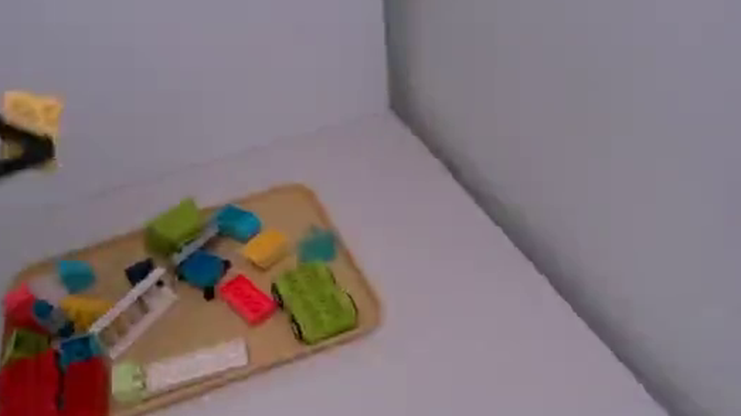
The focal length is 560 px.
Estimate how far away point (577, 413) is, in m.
0.448
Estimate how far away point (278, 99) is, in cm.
78.9
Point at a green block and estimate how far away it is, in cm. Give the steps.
Location: (169, 231)
Opposite edges: (149, 245), (200, 212)
Apparent span = √((200 − 149)² + (245 − 212)²) = 61 px
Real span ≈ 6.8 cm
Distance = focal length × real span / apparent span = 560 × 6.8 / 61 = 62.4 cm
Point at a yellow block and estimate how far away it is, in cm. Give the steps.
Location: (267, 248)
Opposite edges: (250, 261), (282, 235)
Apparent span = √((282 − 250)² + (261 − 235)²) = 41 px
Real span ≈ 4.8 cm
Distance = focal length × real span / apparent span = 560 × 4.8 / 41 = 65.6 cm
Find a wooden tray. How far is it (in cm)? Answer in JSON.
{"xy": [197, 323], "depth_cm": 57.2}
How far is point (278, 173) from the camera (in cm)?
76.7
